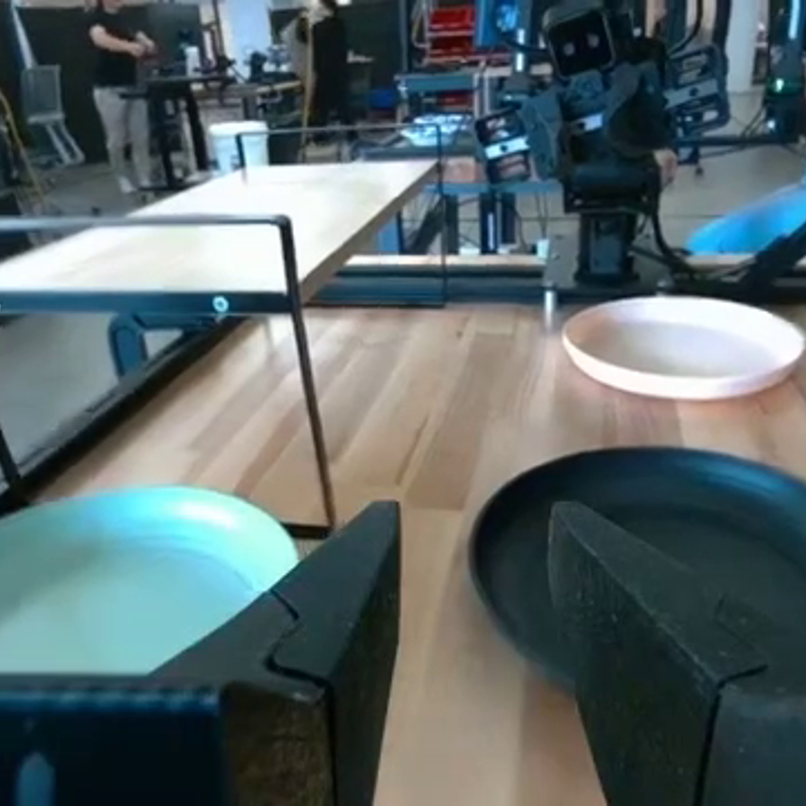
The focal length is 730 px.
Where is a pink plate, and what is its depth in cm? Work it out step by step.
Location: (686, 348)
Edge pixels: (562, 340), (797, 355)
Size in pixels = sqrt((797 - 562)^2 + (355 - 340)^2) = 235 px
Actual size: about 18.3 cm
Distance = focal length * actual size / size in pixels = 730 * 18.3 / 235 = 56.8 cm
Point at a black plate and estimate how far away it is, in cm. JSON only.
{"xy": [780, 547], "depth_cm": 36.5}
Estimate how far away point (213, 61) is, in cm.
492.8
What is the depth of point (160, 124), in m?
4.980
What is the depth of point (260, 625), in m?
0.066
